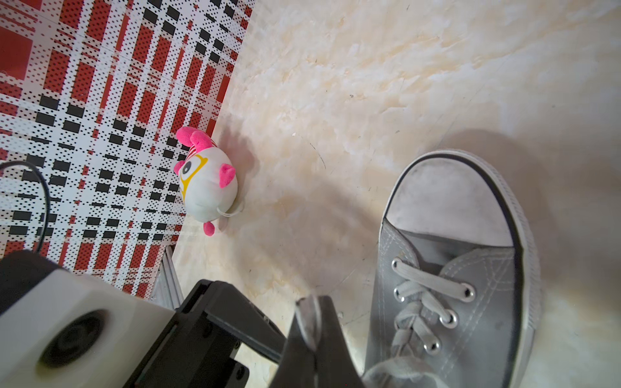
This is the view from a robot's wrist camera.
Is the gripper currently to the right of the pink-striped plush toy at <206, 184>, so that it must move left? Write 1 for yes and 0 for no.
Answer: 1
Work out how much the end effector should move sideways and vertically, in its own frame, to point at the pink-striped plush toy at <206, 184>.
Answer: You'd move 17.0 centimetres left and 5.8 centimetres down.
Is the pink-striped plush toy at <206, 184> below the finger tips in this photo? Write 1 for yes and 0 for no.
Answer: 0.
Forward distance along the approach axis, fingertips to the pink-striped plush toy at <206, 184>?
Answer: Something like 24.8 centimetres.
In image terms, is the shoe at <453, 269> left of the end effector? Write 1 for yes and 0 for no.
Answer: 0
